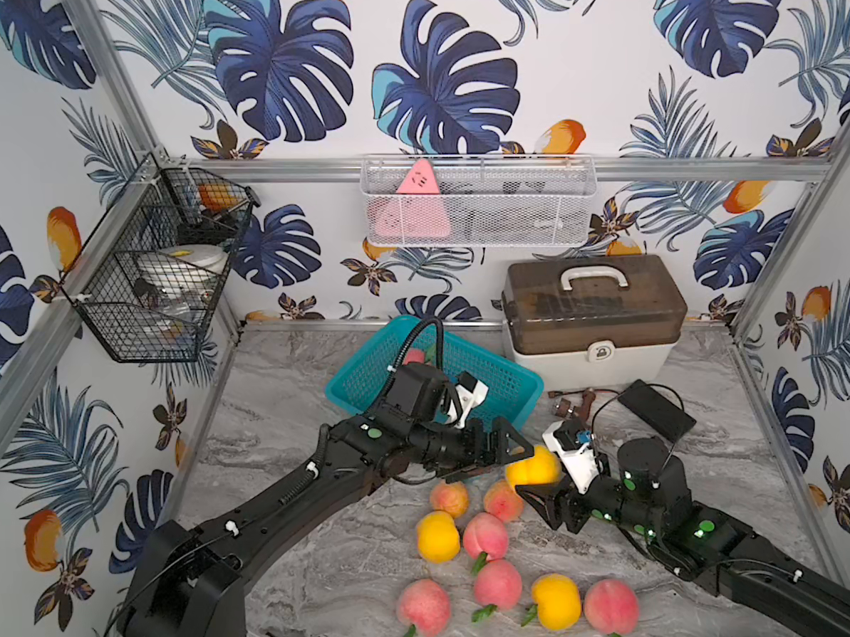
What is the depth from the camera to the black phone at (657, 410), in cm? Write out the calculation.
Physical span ≈ 14.1 cm
Edges: (629, 387), (685, 433)
Span in the image = √((685 − 629)² + (433 − 387)²) = 72 px
Focal length ≈ 530 px
Distance = focal length × physical span / span in the image = 530 × 14.1 / 72 = 103.8 cm
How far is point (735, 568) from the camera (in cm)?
54.0
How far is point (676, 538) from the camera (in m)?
0.588
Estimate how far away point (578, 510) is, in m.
0.692
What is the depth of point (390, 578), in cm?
87.5
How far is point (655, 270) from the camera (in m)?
1.044
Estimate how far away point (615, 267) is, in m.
1.032
